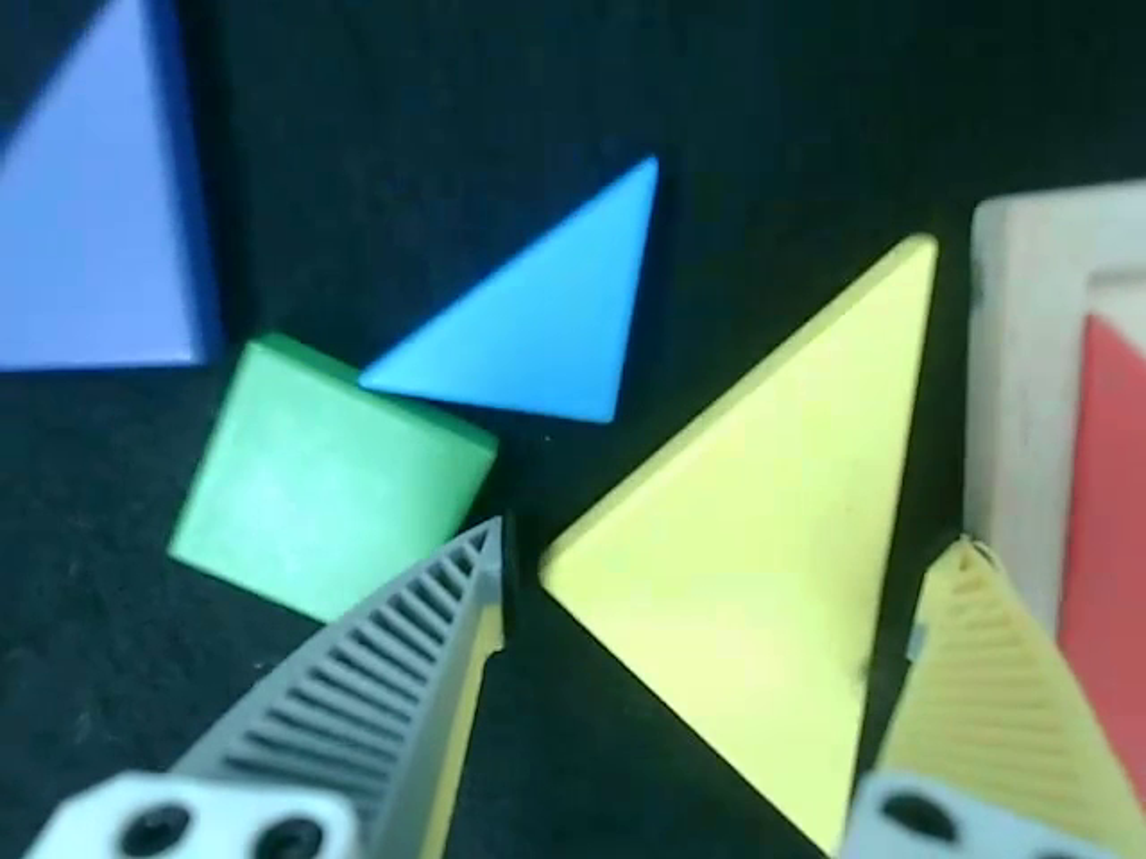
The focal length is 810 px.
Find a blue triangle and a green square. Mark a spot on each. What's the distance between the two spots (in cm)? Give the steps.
Blue triangle: at (529, 314), depth ≈ 10.2 cm
Green square: at (324, 473), depth ≈ 10.8 cm
Difference in the image plane ≈ 3.4 cm
Depth difference = 10.8 - 10.2 = 0.6 cm
Distance = √(difference in the image plane² + depth difference²) = √(3.4² + 0.6²) = 3.5 cm
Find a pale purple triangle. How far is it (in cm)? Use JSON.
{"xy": [99, 215], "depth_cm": 10.0}
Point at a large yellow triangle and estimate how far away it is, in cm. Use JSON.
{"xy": [770, 593], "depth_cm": 11.2}
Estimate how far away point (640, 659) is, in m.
0.12
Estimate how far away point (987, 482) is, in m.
0.11
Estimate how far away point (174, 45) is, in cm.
9.7
